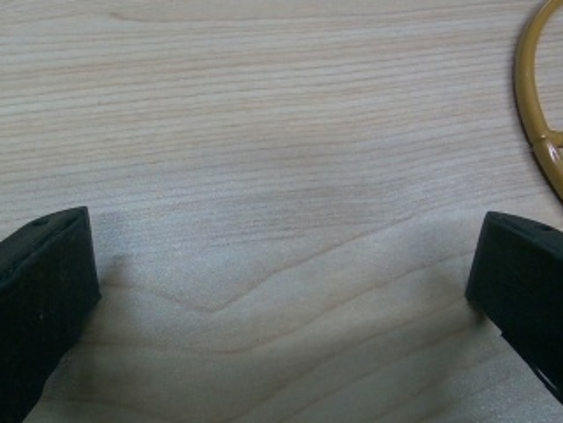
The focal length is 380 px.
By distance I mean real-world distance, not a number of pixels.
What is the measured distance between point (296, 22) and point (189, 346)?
0.432 feet

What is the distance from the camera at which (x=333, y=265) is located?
120mm

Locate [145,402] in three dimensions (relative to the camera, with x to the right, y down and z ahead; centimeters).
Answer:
(-3.7, 5.2, 9.9)

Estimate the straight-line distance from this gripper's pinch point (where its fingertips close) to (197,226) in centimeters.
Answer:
2.6

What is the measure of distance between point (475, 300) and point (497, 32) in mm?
121

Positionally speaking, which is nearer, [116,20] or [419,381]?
[419,381]

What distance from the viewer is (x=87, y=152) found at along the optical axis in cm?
12.4

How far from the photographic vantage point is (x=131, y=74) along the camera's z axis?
0.453 feet

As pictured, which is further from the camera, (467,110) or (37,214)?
(467,110)

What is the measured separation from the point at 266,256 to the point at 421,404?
59mm

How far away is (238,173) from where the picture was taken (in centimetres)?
12.8

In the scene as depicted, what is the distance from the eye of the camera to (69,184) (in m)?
0.12

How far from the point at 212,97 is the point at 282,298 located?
0.08 m

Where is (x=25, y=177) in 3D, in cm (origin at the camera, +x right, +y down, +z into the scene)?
(-8.4, -1.1, 11.7)

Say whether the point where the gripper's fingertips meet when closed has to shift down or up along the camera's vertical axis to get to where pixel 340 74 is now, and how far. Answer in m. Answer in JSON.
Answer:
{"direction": "up", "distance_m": 0.060}

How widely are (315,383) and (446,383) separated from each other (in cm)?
3.7

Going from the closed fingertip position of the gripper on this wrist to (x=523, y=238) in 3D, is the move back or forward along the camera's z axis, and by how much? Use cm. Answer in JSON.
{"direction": "back", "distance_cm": 3.2}

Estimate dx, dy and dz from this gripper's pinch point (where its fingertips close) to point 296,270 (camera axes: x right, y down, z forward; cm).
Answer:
(0.5, 1.1, 0.4)

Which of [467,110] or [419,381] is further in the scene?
[467,110]

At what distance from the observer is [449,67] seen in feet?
0.52

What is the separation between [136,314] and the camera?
107mm

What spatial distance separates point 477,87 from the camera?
15.5 cm

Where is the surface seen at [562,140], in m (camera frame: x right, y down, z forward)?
(0.100, -0.026, 0.147)

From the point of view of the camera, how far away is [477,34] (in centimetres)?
16.7

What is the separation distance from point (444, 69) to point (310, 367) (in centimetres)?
12.4
